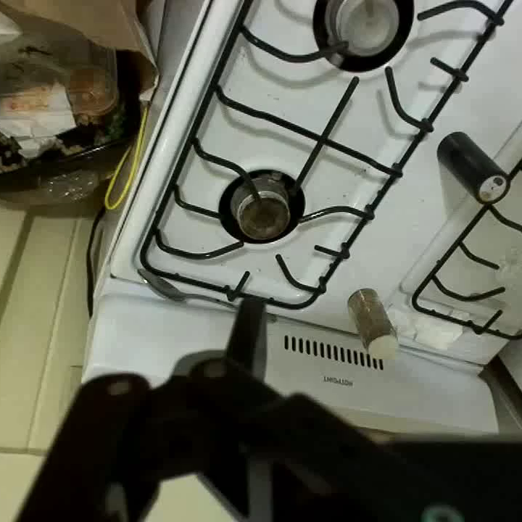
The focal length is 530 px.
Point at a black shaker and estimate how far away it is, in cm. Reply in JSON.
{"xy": [468, 163], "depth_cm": 55.2}
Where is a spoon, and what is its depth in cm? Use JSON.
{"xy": [162, 286], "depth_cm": 61.0}
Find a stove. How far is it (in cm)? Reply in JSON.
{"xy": [390, 247], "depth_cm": 65.9}
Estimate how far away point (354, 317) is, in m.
0.704
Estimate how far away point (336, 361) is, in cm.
70.2
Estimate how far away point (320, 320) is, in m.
0.712
